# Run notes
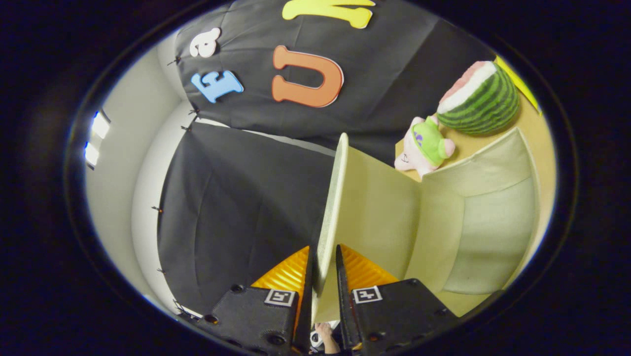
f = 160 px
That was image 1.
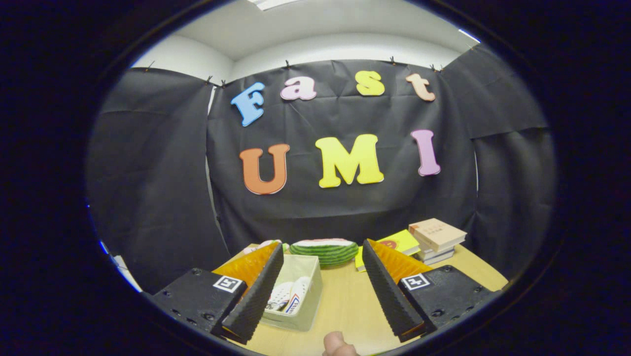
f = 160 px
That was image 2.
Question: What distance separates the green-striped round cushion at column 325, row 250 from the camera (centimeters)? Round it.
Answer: 57

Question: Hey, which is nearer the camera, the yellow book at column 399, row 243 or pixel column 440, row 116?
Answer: yellow book at column 399, row 243

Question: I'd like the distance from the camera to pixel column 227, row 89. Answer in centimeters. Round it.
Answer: 97

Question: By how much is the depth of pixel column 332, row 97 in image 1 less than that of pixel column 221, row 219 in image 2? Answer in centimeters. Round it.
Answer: 36

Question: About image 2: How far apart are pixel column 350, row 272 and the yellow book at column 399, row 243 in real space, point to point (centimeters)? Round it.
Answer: 25

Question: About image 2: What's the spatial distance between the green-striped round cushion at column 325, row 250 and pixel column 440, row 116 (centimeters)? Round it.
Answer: 116

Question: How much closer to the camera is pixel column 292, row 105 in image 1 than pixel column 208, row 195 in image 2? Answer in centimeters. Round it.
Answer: 20

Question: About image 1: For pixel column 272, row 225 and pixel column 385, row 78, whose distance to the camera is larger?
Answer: pixel column 272, row 225

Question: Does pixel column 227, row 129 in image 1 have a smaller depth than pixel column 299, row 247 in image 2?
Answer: no

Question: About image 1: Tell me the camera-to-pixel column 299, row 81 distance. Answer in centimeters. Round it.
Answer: 53

